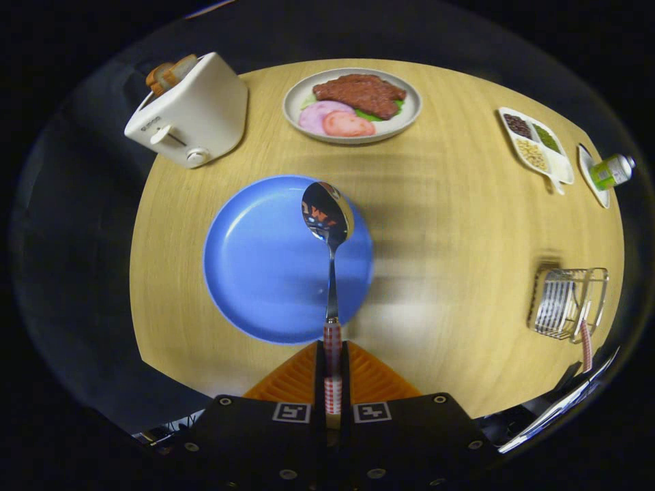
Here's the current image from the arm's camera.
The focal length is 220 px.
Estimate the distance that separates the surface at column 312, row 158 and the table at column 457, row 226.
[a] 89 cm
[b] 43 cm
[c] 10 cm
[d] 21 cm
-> d
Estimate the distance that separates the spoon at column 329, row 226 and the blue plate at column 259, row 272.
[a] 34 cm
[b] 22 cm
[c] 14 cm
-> c
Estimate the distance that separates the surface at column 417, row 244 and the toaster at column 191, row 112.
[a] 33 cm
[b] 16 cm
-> a
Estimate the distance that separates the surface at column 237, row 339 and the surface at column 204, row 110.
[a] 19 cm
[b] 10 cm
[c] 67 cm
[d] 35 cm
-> d
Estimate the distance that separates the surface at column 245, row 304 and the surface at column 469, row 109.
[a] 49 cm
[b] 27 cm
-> a
